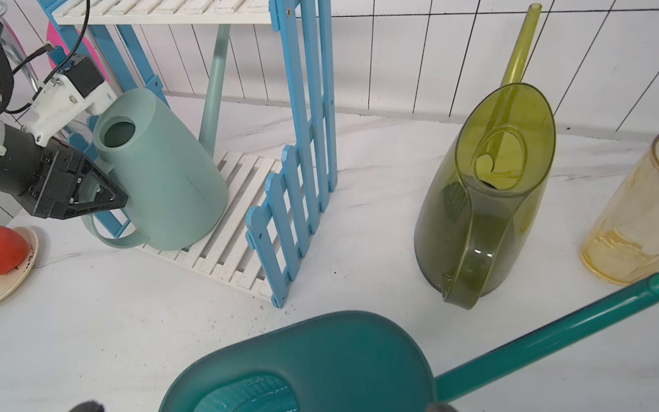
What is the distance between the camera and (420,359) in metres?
0.197

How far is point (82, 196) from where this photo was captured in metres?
0.312

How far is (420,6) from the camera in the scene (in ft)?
1.705

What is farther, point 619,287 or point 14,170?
point 619,287

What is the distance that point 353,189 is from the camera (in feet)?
1.714

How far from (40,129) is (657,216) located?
1.787 feet

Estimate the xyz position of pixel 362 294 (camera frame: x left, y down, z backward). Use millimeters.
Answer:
(-38, 103, -417)

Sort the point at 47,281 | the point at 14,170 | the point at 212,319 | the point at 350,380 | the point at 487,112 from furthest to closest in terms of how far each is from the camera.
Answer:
the point at 47,281, the point at 212,319, the point at 487,112, the point at 14,170, the point at 350,380

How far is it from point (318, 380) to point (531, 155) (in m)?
0.274

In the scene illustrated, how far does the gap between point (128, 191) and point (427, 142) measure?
0.447m

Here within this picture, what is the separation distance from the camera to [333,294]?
418 mm

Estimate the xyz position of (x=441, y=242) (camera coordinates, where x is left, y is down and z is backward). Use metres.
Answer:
(-0.116, 0.038, -0.383)

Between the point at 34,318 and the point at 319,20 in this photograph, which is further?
the point at 34,318

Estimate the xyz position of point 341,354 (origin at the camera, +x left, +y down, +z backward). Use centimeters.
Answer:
(-0.6, 8.4, -20.0)

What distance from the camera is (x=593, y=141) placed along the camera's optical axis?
541 millimetres

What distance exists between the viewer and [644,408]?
13.42 inches

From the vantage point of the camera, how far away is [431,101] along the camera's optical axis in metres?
0.607

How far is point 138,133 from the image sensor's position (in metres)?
0.329

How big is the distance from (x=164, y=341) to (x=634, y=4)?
667 millimetres

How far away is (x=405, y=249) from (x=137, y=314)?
1.215ft

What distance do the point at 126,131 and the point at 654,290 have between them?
1.478 feet

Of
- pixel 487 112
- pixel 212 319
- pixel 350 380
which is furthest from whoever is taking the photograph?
pixel 212 319
